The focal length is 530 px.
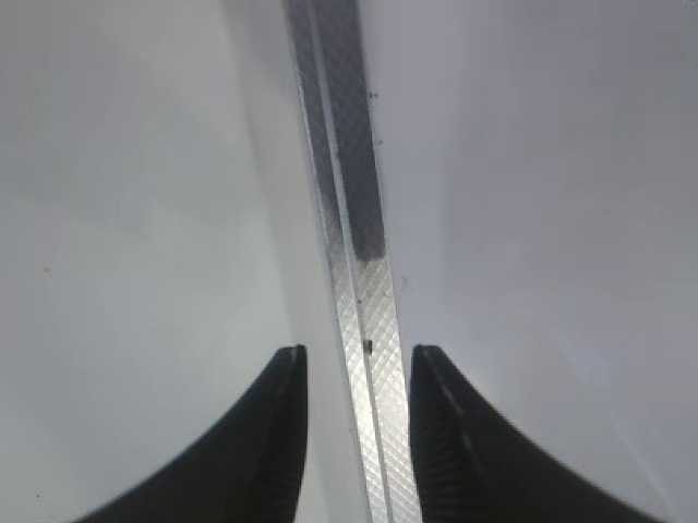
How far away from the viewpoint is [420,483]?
0.107m

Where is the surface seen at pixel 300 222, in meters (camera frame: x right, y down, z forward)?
(-0.016, -0.007, 0.172)

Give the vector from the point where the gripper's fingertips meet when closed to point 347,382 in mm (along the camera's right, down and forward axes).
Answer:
(-3, 15, 72)

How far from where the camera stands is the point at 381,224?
0.171 m

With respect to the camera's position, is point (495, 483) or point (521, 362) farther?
point (521, 362)

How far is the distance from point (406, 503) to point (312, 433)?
4.8 centimetres

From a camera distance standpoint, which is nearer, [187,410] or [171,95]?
[171,95]

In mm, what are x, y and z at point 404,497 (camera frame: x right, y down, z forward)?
(21, 98, 208)

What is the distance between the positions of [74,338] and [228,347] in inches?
2.01

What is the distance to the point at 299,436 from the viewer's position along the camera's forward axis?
0.104 metres

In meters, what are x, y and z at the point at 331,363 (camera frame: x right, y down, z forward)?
(-0.006, 0.042, 0.189)

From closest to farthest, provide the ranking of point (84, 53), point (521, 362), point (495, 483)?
1. point (495, 483)
2. point (84, 53)
3. point (521, 362)

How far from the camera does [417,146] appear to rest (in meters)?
0.165

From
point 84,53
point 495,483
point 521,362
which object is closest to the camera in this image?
point 495,483

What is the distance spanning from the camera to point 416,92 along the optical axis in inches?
6.29

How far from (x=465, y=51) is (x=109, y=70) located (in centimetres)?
10.2

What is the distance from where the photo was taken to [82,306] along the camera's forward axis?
178 mm

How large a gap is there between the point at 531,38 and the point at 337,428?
0.479 ft

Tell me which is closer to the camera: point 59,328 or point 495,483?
point 495,483

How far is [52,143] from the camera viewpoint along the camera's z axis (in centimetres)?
16.1

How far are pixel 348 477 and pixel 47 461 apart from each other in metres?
0.111

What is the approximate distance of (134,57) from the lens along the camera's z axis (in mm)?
154

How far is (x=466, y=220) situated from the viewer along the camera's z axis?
17.3 cm

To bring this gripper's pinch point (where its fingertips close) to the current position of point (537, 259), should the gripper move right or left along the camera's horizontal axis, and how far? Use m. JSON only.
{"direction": "right", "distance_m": 0.060}

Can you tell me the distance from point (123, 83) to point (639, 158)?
15.7 cm

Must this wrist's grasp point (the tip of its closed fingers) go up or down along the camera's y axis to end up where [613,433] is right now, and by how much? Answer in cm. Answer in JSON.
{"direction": "down", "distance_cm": 3.5}

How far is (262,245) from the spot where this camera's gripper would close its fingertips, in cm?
7.1
